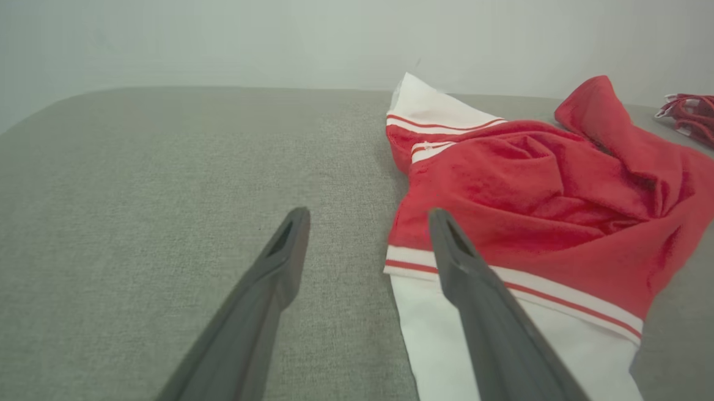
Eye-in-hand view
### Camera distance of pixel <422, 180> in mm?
193 mm

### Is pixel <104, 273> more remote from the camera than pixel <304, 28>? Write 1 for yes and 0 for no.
0

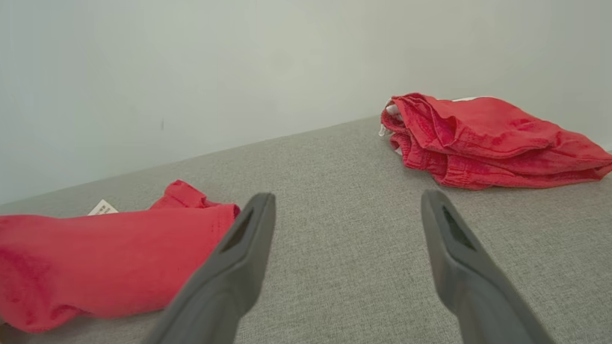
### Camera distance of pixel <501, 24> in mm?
596 mm

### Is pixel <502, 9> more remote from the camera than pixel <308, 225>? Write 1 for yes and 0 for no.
1

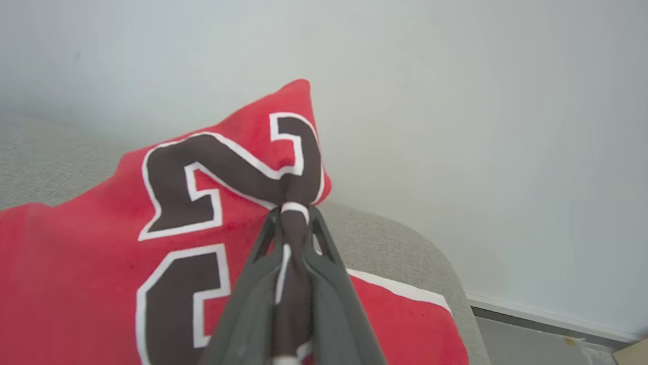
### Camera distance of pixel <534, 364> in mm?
722 mm

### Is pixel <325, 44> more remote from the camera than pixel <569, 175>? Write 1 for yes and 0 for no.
0

